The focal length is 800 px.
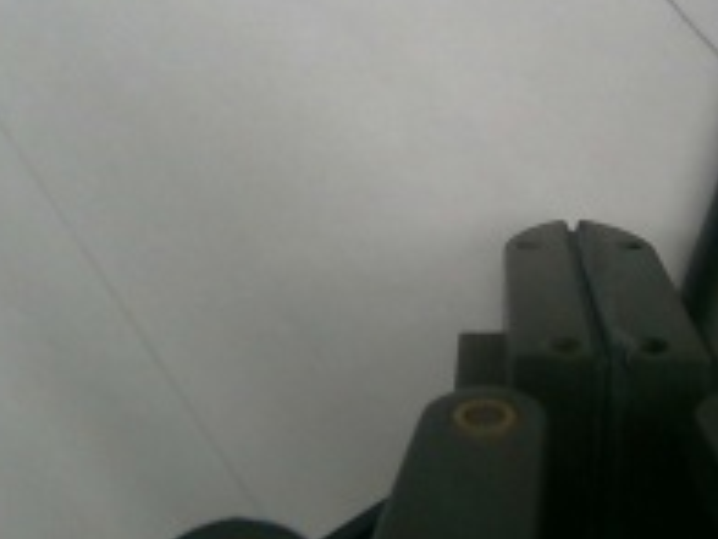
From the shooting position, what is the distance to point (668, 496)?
72 millimetres

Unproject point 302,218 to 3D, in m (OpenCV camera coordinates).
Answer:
(-0.008, -0.008, 0.122)

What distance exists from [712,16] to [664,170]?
0.079 ft

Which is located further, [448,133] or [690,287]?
[448,133]

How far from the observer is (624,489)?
73 mm

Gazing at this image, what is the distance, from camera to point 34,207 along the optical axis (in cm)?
13.4

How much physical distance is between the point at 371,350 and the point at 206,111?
0.045 meters

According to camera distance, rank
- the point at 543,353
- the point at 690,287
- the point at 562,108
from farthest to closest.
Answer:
the point at 562,108, the point at 690,287, the point at 543,353

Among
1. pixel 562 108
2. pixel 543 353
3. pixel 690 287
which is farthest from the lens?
pixel 562 108

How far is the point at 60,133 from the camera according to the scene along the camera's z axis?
134 millimetres

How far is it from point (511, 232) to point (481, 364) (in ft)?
0.113

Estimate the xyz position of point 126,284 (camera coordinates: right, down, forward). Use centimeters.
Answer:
(-3.4, 0.2, 12.8)

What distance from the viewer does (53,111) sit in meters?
0.135

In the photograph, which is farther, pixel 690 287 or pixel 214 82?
pixel 214 82

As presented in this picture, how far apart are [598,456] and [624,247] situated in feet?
0.086

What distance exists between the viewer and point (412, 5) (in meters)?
0.121

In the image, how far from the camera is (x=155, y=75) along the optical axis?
0.430 ft

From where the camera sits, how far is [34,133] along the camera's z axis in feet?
0.445

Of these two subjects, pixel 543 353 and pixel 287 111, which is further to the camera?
pixel 287 111

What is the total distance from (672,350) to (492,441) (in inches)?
0.77

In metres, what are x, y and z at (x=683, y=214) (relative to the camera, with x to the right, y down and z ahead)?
(0.045, -0.008, 0.106)

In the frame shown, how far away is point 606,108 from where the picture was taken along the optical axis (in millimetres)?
111
